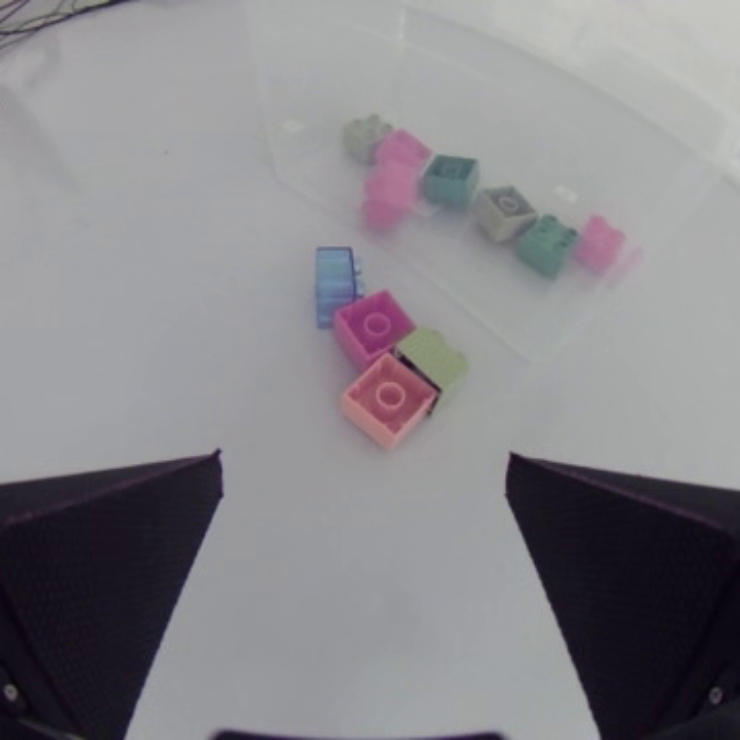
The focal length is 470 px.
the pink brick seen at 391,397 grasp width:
1.3 in
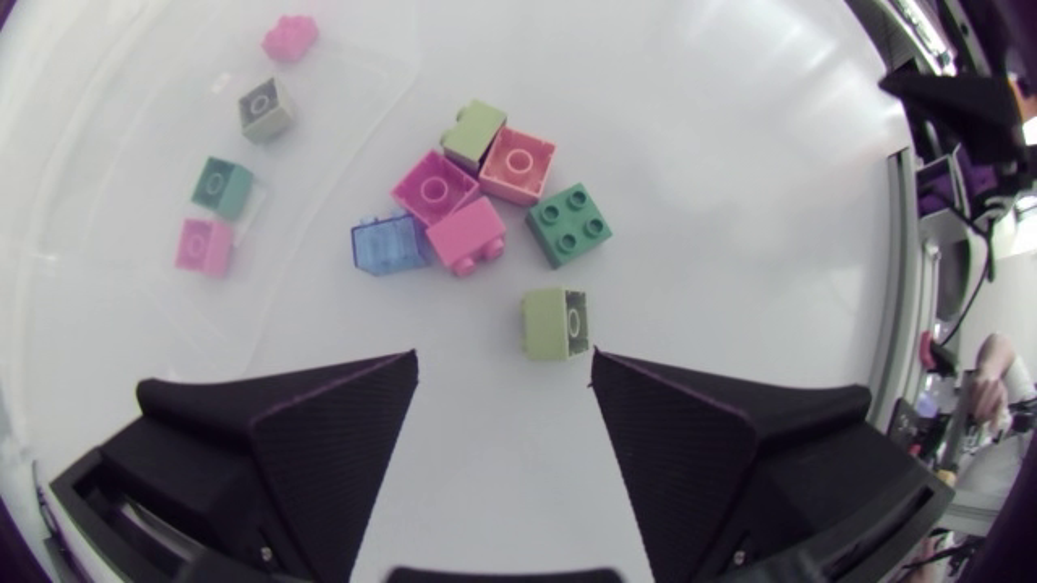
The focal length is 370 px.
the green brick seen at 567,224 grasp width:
1.3 in
